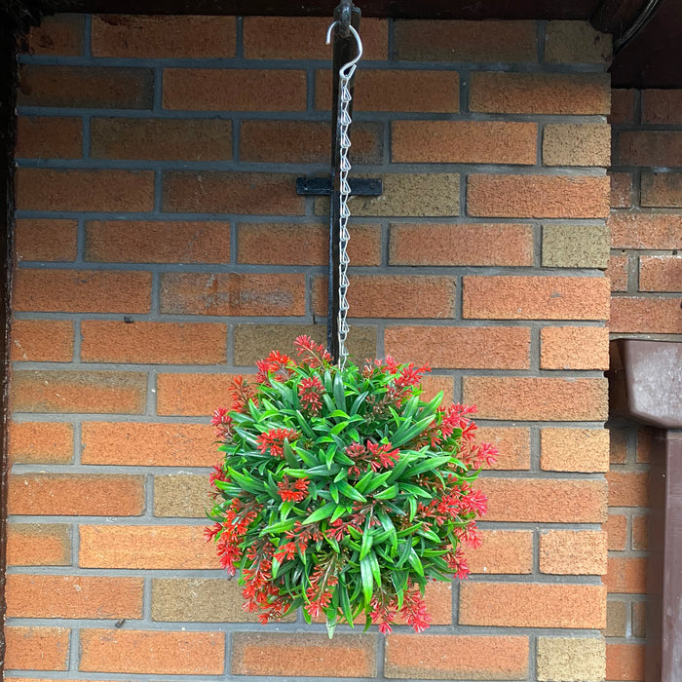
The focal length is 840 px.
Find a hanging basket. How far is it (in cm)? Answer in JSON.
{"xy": [344, 488], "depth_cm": 98.7}
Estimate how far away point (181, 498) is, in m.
1.344
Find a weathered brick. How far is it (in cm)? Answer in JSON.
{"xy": [536, 297], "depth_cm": 134.3}
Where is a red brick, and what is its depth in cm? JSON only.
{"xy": [151, 653], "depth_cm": 134.6}
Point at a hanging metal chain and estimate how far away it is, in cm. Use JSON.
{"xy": [344, 188], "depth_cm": 107.0}
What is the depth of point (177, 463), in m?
1.344
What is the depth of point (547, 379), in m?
1.341
